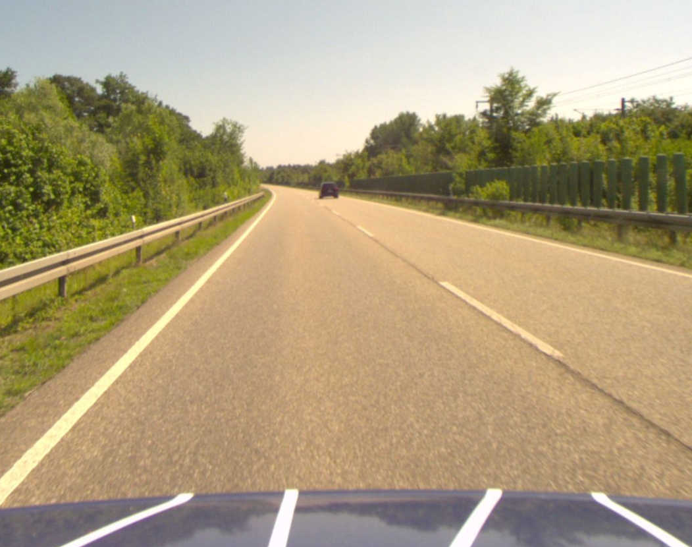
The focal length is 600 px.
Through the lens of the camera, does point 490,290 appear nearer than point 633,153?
Yes

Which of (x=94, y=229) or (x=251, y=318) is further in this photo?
(x=94, y=229)

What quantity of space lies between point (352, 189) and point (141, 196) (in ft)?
154

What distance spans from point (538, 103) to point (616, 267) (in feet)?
69.6

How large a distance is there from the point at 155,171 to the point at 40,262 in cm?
1682

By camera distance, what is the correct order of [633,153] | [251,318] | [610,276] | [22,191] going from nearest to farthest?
1. [251,318]
2. [610,276]
3. [22,191]
4. [633,153]

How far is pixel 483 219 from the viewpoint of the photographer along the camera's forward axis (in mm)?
23058

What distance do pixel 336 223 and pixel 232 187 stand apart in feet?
114

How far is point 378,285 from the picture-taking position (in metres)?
9.99

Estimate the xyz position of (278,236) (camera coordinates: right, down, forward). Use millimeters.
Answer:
(-2151, -1161, 18502)

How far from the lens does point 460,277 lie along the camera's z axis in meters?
10.6

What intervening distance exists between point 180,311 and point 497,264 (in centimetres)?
665

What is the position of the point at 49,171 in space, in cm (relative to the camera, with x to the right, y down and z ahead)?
(-751, -254, 1429)

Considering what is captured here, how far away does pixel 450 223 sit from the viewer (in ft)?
73.6

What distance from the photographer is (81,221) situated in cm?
1610

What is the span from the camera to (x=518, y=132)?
1179 inches

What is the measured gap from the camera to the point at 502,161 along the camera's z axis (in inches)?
1201

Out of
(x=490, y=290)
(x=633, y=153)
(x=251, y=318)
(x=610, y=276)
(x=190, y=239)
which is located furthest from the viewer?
(x=633, y=153)

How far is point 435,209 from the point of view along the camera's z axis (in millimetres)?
29124

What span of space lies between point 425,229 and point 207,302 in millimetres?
12362

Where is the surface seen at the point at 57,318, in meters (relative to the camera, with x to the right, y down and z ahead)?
(-3.79, 0.58, 7.67)

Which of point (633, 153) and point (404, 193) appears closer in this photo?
point (633, 153)

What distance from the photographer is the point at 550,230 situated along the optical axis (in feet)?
60.1
